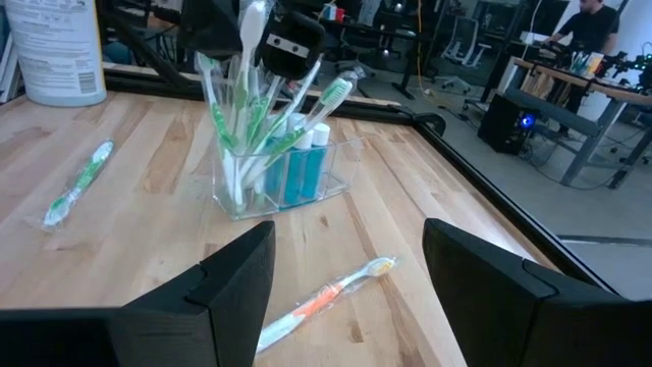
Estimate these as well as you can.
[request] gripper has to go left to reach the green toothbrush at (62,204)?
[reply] Yes
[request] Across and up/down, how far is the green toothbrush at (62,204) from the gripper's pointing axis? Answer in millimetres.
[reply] Left: 267 millimetres and down: 79 millimetres
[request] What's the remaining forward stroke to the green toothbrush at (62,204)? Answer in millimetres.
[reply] 197 millimetres
